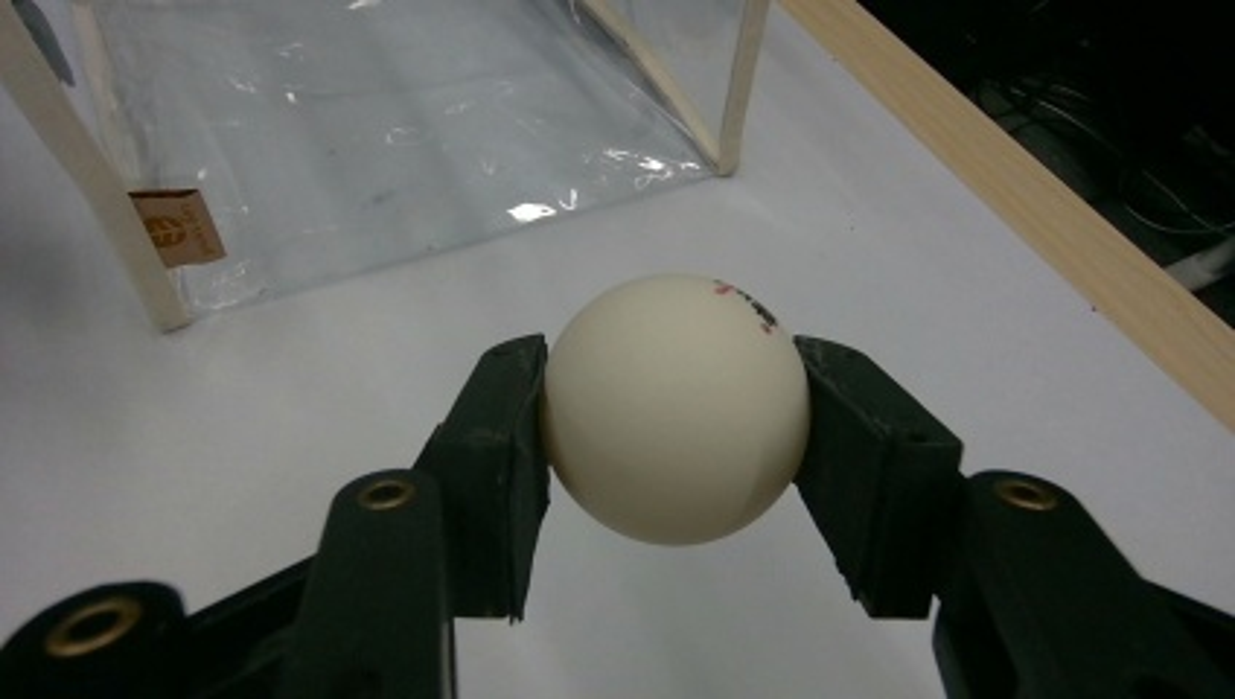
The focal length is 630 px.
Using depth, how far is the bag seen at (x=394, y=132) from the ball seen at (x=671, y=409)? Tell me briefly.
Around 26.2 centimetres.
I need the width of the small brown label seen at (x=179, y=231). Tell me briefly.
Close to 2.0 centimetres.
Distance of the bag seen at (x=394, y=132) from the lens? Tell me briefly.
About 29.1 centimetres.
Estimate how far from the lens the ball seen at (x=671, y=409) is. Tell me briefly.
It's about 7.8 centimetres away.
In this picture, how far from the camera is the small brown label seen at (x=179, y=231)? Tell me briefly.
Roughly 19.5 centimetres from the viewpoint.
